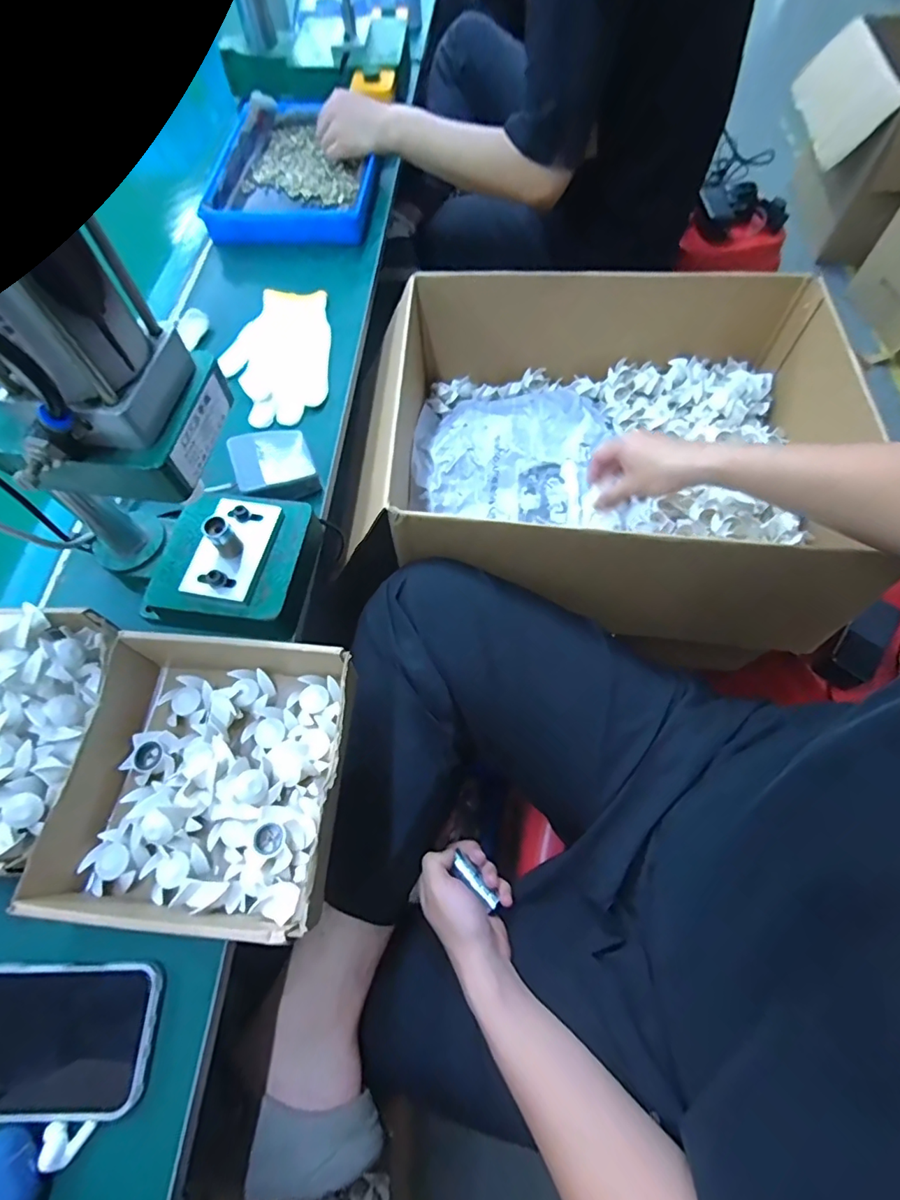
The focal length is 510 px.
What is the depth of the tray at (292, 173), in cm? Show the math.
Opposite edges: (214, 171), (380, 171)
True size ≈ 26.4 cm
Apparent size = 380 - 214 = 166 px
Distance from the camera = focal length × true size / apparent size = 510 × 26.4 / 166 = 81.1 cm
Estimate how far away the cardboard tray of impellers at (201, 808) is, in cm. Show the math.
Opposite edges: (25, 864), (322, 902)
True size ≈ 22.9 cm
Apparent size = √((322 - 25)² + (902 - 864)²) = 299 px
Distance from the camera = focal length × true size / apparent size = 510 × 22.9 / 299 = 39.1 cm
